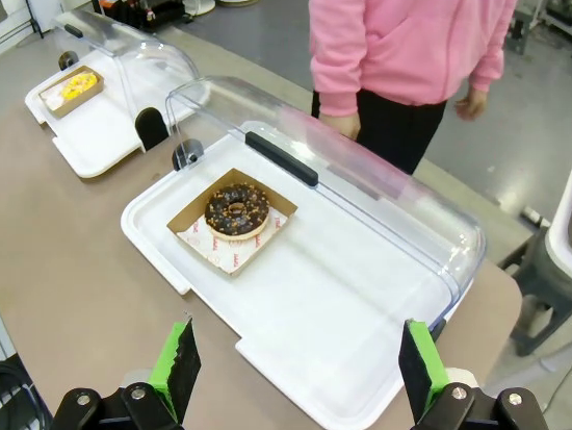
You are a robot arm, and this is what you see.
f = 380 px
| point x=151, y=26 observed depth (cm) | 263.2 |
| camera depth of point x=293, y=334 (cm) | 45.1 |
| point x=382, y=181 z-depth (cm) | 36.2 |
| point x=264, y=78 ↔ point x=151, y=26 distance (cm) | 123.7 |
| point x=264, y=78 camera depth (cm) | 221.0 |
